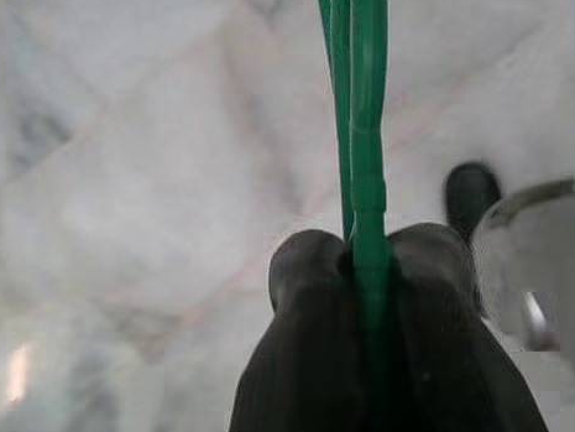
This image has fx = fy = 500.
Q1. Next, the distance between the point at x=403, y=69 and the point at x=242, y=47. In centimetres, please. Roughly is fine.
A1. Approximately 20 cm.

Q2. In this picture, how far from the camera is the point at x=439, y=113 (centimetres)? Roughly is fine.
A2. Approximately 59 cm.

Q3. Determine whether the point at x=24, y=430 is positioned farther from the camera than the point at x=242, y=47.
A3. Yes.

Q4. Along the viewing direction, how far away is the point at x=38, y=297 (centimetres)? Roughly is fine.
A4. Approximately 76 cm.

